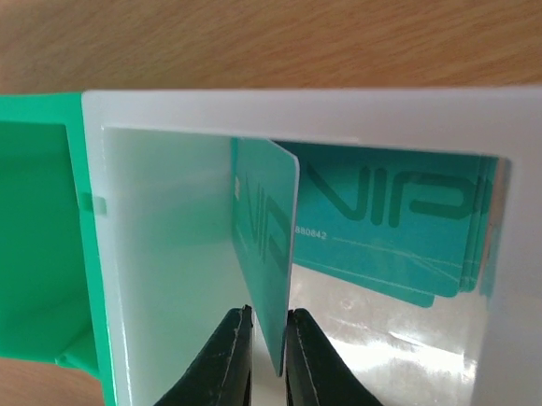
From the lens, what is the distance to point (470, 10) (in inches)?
4.60

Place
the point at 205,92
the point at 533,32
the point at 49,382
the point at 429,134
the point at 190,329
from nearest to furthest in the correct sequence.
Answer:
1. the point at 429,134
2. the point at 205,92
3. the point at 533,32
4. the point at 190,329
5. the point at 49,382

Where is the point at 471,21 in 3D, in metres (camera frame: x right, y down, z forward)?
(0.065, -0.058, 0.117)

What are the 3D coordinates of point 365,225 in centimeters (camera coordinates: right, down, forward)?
(3.3, 0.8, 13.0)

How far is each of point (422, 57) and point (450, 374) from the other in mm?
123

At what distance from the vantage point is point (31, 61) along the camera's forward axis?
10.29 inches

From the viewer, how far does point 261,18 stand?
15.7 cm

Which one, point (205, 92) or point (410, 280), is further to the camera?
point (410, 280)

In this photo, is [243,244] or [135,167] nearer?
[135,167]

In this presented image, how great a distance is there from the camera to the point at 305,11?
146 mm

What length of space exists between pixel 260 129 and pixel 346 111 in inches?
0.75

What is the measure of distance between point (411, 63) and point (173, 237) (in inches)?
4.19

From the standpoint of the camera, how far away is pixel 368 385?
0.555ft

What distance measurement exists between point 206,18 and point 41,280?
6.95 inches

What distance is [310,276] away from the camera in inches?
6.71

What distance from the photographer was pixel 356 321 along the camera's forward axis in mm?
164

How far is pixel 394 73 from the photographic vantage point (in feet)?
0.437

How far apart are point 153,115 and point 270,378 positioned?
0.161 metres

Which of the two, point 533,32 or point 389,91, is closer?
point 389,91

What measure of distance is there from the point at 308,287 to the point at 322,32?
0.363ft

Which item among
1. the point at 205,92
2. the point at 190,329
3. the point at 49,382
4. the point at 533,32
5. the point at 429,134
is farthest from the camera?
the point at 49,382

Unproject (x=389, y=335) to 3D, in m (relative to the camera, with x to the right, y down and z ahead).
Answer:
(0.050, 0.057, 0.157)

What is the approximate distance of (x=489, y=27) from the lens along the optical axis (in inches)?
4.54
